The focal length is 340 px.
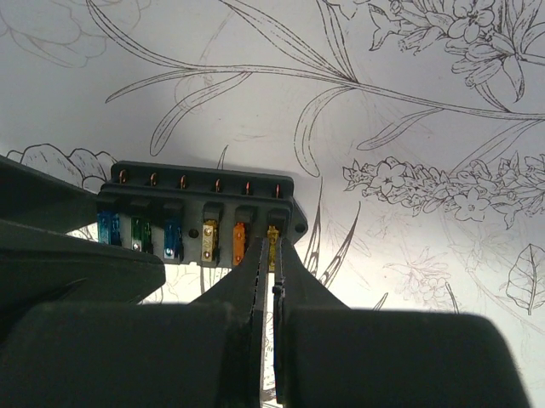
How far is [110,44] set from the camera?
0.521 ft

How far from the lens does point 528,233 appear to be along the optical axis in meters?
0.193

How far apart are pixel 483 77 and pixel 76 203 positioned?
20.8cm

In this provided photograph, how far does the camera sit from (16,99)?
0.166 metres

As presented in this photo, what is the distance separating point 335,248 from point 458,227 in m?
0.072

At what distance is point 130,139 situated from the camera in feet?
0.568

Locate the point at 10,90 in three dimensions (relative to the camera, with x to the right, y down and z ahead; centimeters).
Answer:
(-13.2, -5.8, 16.5)

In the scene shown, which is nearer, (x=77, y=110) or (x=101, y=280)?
(x=101, y=280)

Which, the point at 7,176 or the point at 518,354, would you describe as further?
the point at 518,354

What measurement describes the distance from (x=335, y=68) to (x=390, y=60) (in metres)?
0.027

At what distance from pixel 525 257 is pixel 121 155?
0.785ft

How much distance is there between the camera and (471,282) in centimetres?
20.3

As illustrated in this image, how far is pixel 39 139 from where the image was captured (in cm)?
17.3

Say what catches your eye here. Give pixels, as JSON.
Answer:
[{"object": "small yellow fuse", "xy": [272, 239]}]

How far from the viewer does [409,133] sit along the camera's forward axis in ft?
0.571

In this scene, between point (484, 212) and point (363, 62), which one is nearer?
point (363, 62)

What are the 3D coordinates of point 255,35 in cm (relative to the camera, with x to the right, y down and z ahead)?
(-0.9, -8.1, 15.9)

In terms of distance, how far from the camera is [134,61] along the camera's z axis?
0.530 ft
